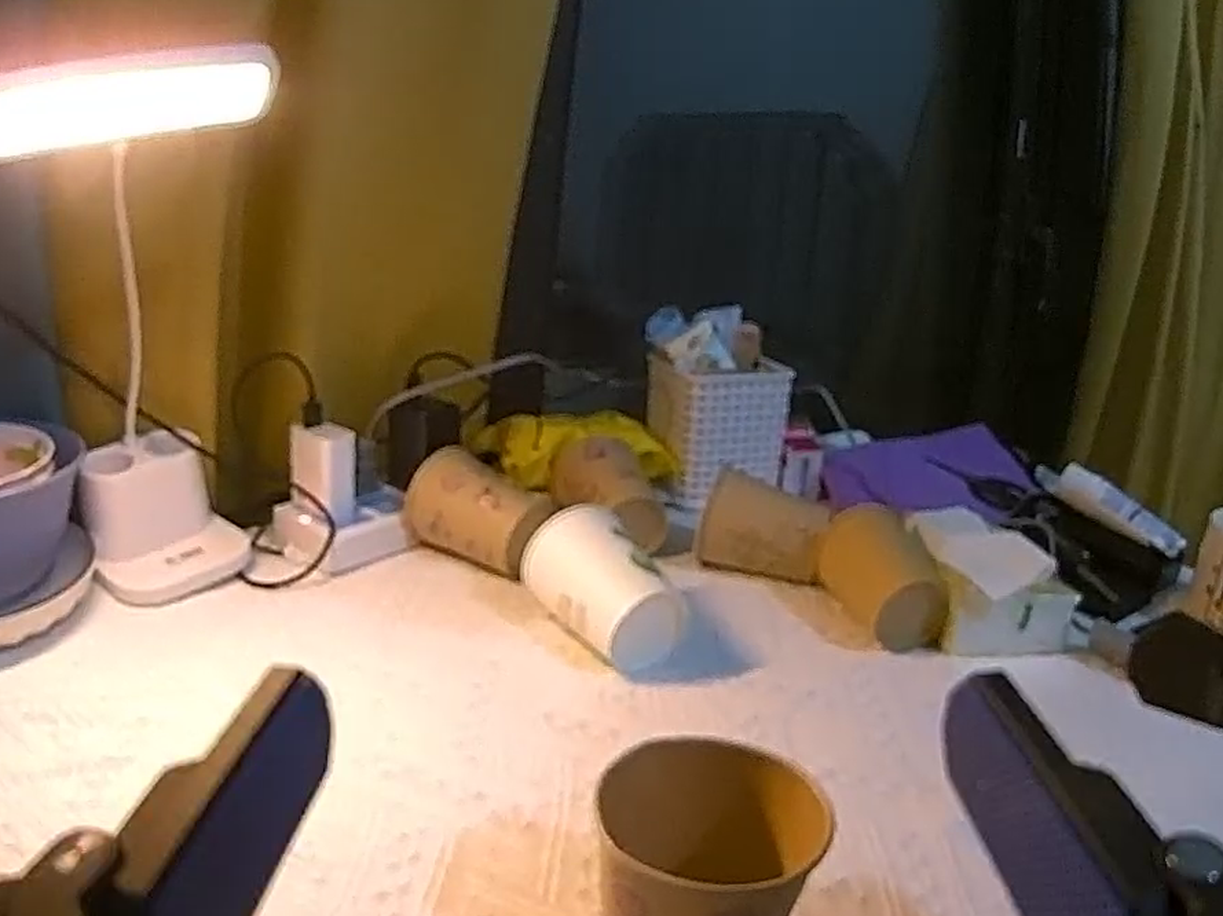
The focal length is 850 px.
(1) From where the camera stands, is the desk lamp @ (143, 488) or the tan paper cup @ (709, 830) closer?
Solution: the tan paper cup
(2) Determine whether the brown paper cup @ (878, 568) is narrower than 20 centimetres. Return a boolean.
Solution: true
(3) How far into the scene is the brown paper cup @ (878, 568), counting from the camera (centimeters)? Spell it out.
Solution: forty-nine centimetres
